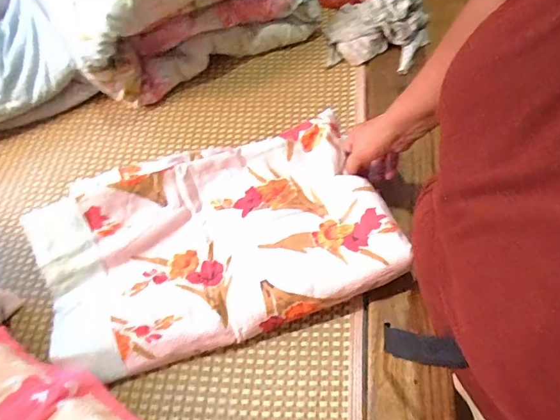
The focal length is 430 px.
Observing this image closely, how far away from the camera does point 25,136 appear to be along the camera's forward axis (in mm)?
782

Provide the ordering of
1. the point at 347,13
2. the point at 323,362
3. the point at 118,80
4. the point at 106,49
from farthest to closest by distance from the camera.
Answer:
the point at 347,13, the point at 118,80, the point at 106,49, the point at 323,362

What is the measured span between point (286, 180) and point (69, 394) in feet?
1.266

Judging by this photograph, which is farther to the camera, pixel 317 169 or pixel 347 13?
pixel 347 13

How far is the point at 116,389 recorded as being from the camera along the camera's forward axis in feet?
1.851

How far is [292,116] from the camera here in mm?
779

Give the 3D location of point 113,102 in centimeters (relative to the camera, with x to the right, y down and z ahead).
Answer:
(-30.5, -19.7, 79.7)

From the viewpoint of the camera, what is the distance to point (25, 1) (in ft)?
2.414

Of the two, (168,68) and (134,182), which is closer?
(134,182)

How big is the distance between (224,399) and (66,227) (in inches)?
12.35

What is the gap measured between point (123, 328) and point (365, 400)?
1.047ft

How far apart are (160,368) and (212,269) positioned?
0.477ft

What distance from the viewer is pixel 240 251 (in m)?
0.597

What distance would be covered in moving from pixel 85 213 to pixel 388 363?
455mm

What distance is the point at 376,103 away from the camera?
2.514ft

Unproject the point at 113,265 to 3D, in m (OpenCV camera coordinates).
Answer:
(-0.231, 0.077, 0.607)

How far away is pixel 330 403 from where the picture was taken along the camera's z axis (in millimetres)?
545

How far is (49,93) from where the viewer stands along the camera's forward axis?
76.2 cm

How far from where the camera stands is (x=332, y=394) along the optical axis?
549mm

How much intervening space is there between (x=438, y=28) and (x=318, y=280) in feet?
1.824

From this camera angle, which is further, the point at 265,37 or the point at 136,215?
the point at 265,37

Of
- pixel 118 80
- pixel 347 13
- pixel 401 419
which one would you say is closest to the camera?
pixel 401 419

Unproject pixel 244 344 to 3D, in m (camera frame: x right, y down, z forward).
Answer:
(-0.047, 0.182, 0.586)
